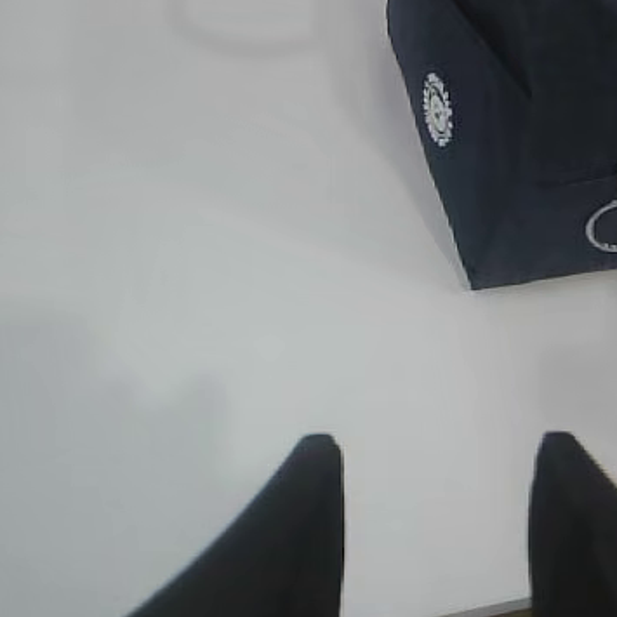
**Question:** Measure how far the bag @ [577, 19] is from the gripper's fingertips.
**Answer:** 8.9 inches.

